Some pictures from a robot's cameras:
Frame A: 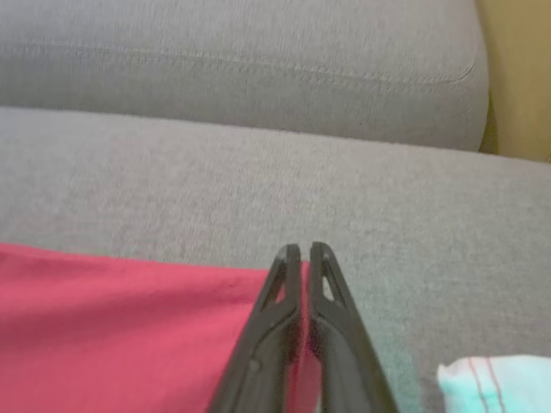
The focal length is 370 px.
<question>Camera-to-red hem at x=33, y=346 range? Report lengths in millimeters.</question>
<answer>130 mm.</answer>
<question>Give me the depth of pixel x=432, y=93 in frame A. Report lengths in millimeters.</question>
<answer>307 mm.</answer>
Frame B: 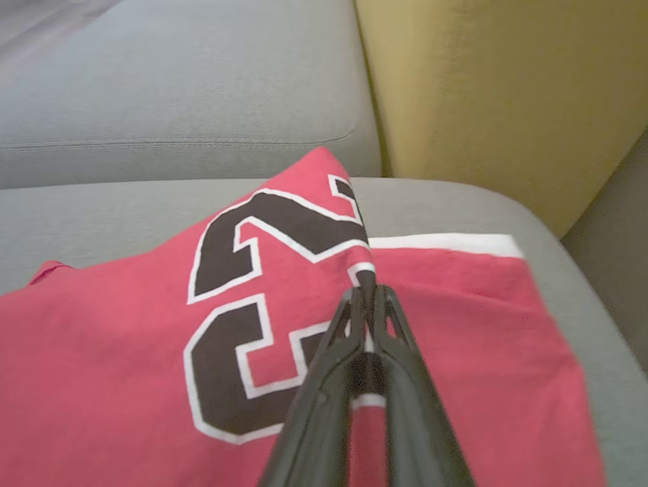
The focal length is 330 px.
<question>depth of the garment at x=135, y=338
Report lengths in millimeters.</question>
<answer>170 mm.</answer>
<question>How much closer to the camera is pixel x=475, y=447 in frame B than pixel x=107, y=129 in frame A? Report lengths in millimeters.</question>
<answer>100 mm.</answer>
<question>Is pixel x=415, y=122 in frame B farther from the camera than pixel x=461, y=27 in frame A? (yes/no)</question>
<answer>Yes.</answer>
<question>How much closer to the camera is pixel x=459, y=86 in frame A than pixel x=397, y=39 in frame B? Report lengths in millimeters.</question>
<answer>160 mm.</answer>
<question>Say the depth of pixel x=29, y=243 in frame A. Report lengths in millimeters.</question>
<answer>162 mm.</answer>
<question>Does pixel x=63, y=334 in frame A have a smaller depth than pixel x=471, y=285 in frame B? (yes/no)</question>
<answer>Yes.</answer>
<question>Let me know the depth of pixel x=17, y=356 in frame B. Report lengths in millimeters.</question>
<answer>180 mm.</answer>
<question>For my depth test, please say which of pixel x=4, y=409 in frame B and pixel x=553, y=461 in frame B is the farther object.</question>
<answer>Pixel x=4, y=409 in frame B.</answer>
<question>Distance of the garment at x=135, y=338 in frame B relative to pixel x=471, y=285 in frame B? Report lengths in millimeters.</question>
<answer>177 mm.</answer>
